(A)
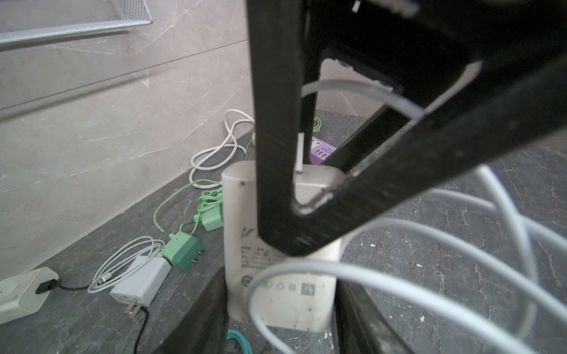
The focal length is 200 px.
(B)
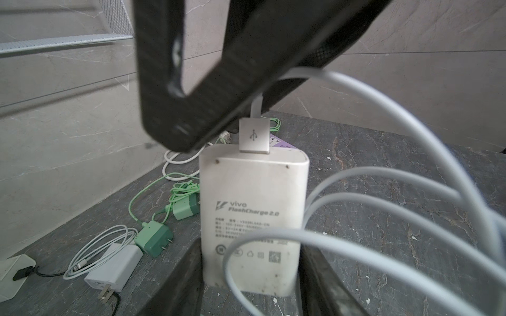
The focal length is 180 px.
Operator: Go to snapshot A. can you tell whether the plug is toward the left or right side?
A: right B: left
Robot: B: left
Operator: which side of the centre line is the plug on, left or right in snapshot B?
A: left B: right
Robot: A: left
